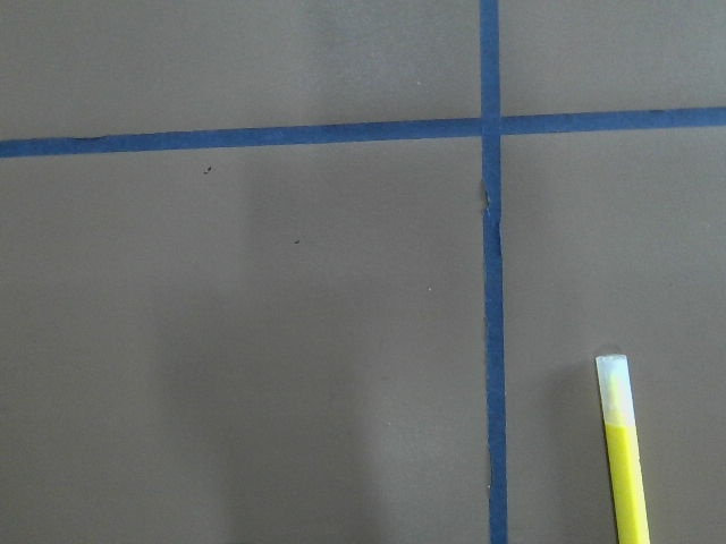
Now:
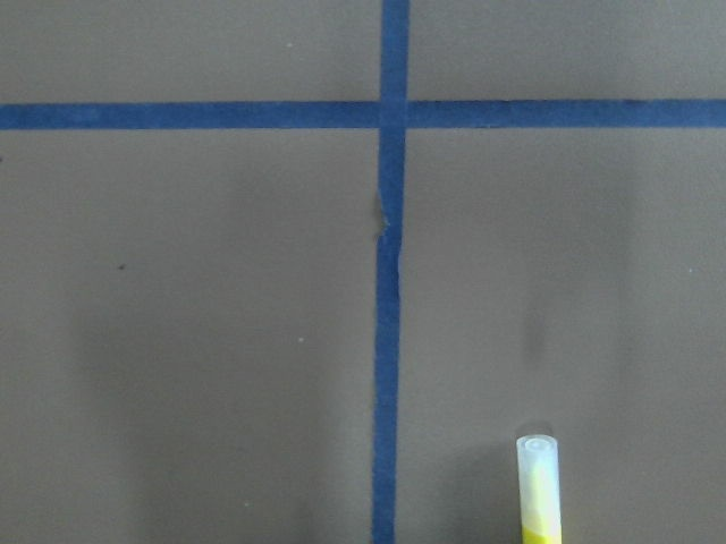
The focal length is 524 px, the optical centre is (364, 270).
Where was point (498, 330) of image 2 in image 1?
[574, 275]
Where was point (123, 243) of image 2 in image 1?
[298, 224]
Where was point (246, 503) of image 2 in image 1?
[389, 423]
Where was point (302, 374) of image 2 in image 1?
[430, 316]
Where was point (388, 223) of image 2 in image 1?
[491, 201]
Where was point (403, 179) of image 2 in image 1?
[500, 170]
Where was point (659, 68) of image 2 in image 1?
[671, 88]
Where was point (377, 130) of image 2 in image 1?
[480, 137]
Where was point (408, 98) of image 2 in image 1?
[501, 114]
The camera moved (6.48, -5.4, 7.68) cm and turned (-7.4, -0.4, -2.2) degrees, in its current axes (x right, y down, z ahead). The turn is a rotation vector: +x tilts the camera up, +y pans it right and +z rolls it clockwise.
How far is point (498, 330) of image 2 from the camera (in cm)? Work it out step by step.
Match in image 1: (574, 275)
Lens distortion: small
Corrected for the turn = (574, 275) rotated by (7.4, 0.4, 2.2) degrees = (581, 215)
Shift in y = 215 - 330 = -115 px
Pixels from centre = 215 - 270 = -55 px
Depth = (focal length * move down - pixels from centre * move ahead) / shift = (524 * (-5.4) - (-55) * 7.68) / (-115) = (-2829.6 - (-422.4)) / (-115) = -2407.2 / (-115) = 20.9 cm
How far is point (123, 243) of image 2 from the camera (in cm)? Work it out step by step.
Match in image 1: (298, 224)
Lens distortion: small
Corrected for the turn = (298, 224) rotated by (7.4, 0.4, 2.2) degrees = (304, 152)
Shift in x = 304 - 123 = 181 px
Pixels from centre = 304 - 364 = -60 px
Depth = (focal length * move right - pixels from centre * move ahead) / shift = (524 * 6.48 - (-60) * 7.68) / 181 = (3395.52 - (-460.8)) / 181 = 3856.32 / 181 = 21.3 cm
